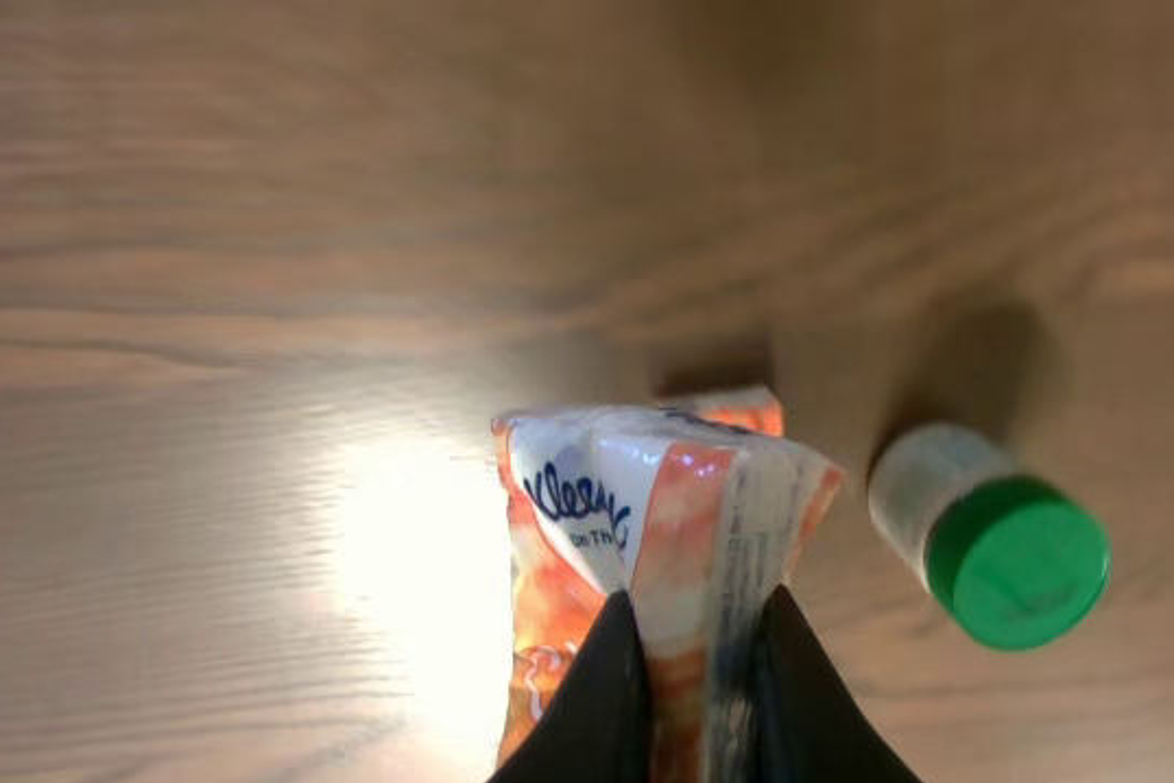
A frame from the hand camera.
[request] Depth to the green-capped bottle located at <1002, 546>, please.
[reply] The depth is 26.1 centimetres.
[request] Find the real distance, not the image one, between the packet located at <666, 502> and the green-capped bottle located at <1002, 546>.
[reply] Roughly 22.1 centimetres in a straight line.
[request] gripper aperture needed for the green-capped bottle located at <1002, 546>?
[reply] It's about 5.8 centimetres across.
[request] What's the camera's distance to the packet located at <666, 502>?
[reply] 8.1 centimetres, roughly.
